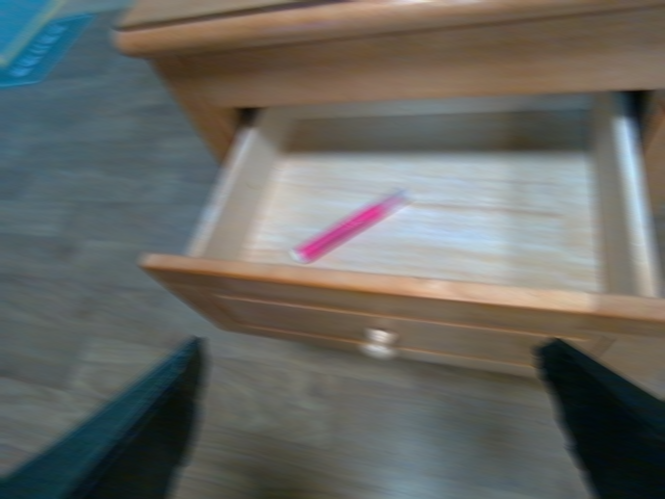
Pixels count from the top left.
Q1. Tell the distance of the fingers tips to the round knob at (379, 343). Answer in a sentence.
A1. Distance from the claw tips to the round knob at (379, 343) is estimated at 21.9 cm.

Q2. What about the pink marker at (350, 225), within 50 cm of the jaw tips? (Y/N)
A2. Y.

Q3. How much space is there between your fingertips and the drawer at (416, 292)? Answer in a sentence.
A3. From the fingertips, the distance to the drawer at (416, 292) comes to 16.1 cm.

